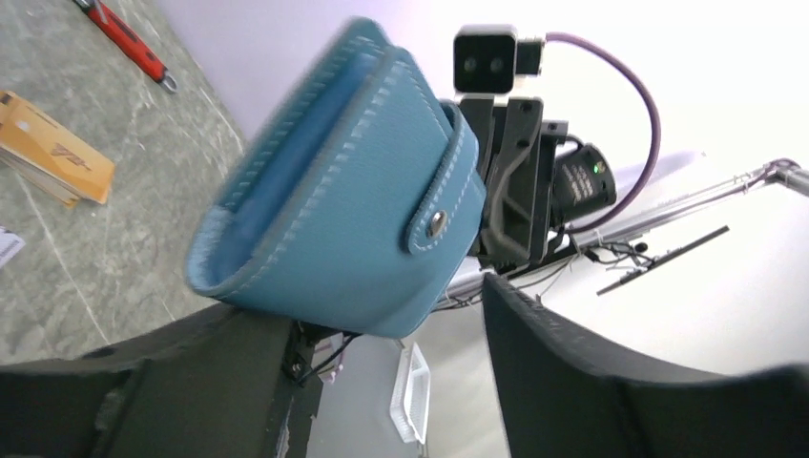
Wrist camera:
1. The card holder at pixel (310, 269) is on the left or the right of the end effector? Return JSON.
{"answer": "left"}
2. Distance of the card holder from the lens, in cm? Return JSON.
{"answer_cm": 9.7}
